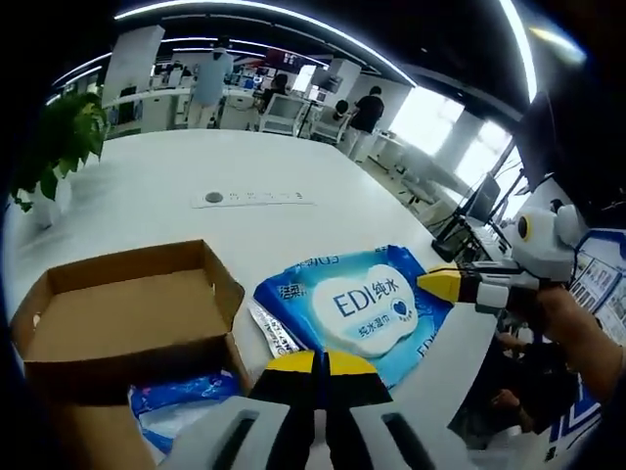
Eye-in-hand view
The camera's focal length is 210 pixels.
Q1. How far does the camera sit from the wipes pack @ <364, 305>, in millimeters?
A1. 154 millimeters

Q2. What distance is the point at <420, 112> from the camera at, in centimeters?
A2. 351.1 centimeters

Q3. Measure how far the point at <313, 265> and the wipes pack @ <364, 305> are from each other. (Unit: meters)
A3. 0.050 meters

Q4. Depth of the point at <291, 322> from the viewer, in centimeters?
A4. 12.7 centimeters

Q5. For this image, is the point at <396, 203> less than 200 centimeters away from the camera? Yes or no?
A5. yes

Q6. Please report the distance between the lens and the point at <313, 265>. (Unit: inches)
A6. 6.2 inches

